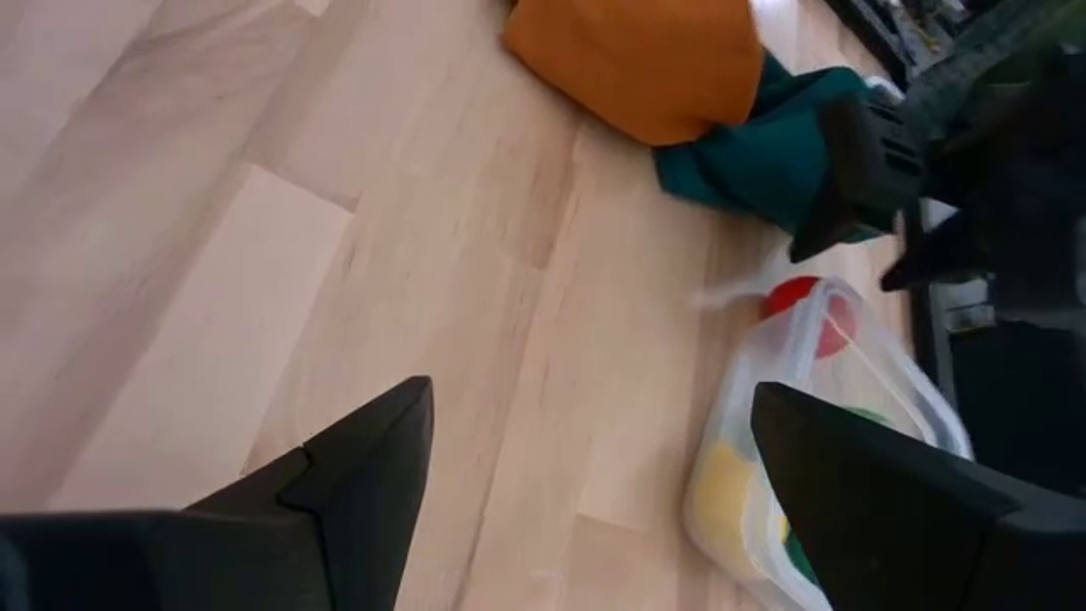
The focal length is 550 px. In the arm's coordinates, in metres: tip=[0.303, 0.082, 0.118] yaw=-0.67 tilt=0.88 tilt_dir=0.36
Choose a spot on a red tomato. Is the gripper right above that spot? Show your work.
Red tomato: pixel (845, 321)
Where the gripper would land: (387, 460)
Gap right in the image ≈ 0.241 m
Gap up in the image ≈ 0.087 m
Image right, in the arm's axes = (cos(yaw), sin(yaw)) = (cos(-0.67), sin(-0.67)) = (0.784, -0.621)
Image up, in the arm's axes = (-sin(yaw), cos(yaw)) = (0.621, 0.784)
Move = gap right · image right + gap up · image up = 0.241 · (0.784, -0.621) + 0.087 · (0.621, 0.784) = (0.243, -0.081) m
New position = tip + move = (0.303, 0.082) + (0.243, -0.081) = (0.546, 0.001) m
Distance to move = √(0.243² + (-0.081)²) = 0.256 m
Lined up (within 0.02 m)? 0.256 ≥ 0.02, so no
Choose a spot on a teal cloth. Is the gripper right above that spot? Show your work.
Teal cloth: pixel (749, 170)
Where the gripper would land: (387, 460)
Gap right in the image ≈ 0.197 m
Gap up in the image ≈ 0.186 m
Image right, in the arm's axes = (cos(yaw), sin(yaw)) = (cos(-0.67), sin(-0.67)) = (0.784, -0.621)
Image up, in the arm's axes = (-sin(yaw), cos(yaw)) = (0.621, 0.784)
Move = gap right · image right + gap up · image up = 0.197 · (0.784, -0.621) + 0.186 · (0.621, 0.784) = (0.270, 0.023) m
New position = tip + move = (0.303, 0.082) + (0.270, 0.023) = (0.573, 0.105) m
Distance to move = √(0.270² + 0.023²) = 0.271 m
Lined up (within 0.02 m)? 0.271 ≥ 0.02, so no
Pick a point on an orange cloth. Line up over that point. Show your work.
Orange cloth: pixel (654, 60)
Where the gripper would land: (387, 460)
Gap right in the image ≈ 0.102 m
Gap up in the image ≈ 0.207 m
Image right, in the arm's axes = (cos(yaw), sin(yaw)) = (cos(-0.67), sin(-0.67)) = (0.784, -0.621)
Image up, in the arm's axes = (-sin(yaw), cos(yaw)) = (0.621, 0.784)
Move = gap right · image right + gap up · image up = 0.102 · (0.784, -0.621) + 0.207 · (0.621, 0.784) = (0.209, 0.099) m
New position = tip + move = (0.303, 0.082) + (0.209, 0.099) = (0.512, 0.181) m
Distance to move = √(0.209² + 0.099²) = 0.231 m
Lined up to begin with (within 0.02 m)? 0.231 ≥ 0.02, so no
